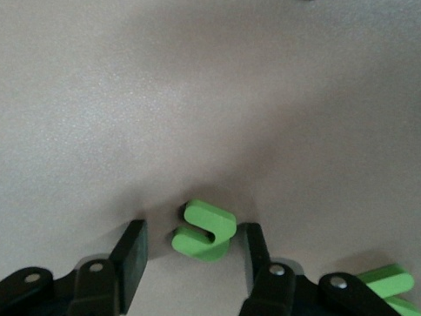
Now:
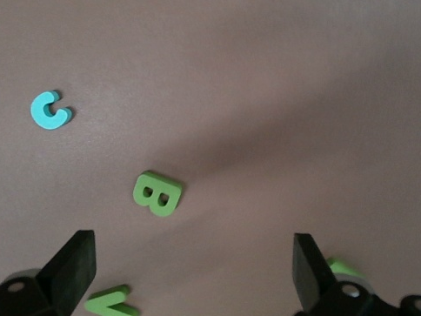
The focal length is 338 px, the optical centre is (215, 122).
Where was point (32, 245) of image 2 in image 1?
[260, 201]
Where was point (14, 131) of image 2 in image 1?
[247, 3]
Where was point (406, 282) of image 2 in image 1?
out of view
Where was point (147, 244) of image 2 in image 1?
out of view
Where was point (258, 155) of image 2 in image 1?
out of view
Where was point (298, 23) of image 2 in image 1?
out of view
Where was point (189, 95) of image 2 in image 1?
out of view
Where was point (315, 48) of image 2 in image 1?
out of view
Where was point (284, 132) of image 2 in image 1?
out of view
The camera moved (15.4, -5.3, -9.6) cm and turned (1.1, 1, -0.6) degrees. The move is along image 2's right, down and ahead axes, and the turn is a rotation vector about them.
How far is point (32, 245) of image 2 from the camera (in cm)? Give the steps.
Match in image 1: (260, 201)
Lens distortion: small
With the camera's turn undone = (260, 201) rotated by (-1.1, -1, 0.6) degrees = (253, 208)
Shift in x = 253 - 32 = 221 px
Pixels from centre = 253 - 215 = 38 px
Depth = (focal length × move right - pixels from centre × move ahead) / shift = (338 × 15.4 - 38 × (-9.6)) / 221 = (5205.2 - (-364.8)) / 221 = 5570 / 221 = 25.2 cm
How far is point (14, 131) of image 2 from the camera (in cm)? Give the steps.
Match in image 1: (247, 3)
Lens distortion: small
With the camera's turn undone = (247, 3) rotated by (-1.1, -1, 0.6) degrees = (242, 11)
Shift in x = 242 - 14 = 228 px
Pixels from centre = 242 - 215 = 27 px
Depth = (focal length × move right - pixels from centre × move ahead) / shift = (338 × 15.4 - 27 × (-9.6)) / 228 = (5205.2 - (-259.2)) / 228 = 5464.4 / 228 = 24.0 cm
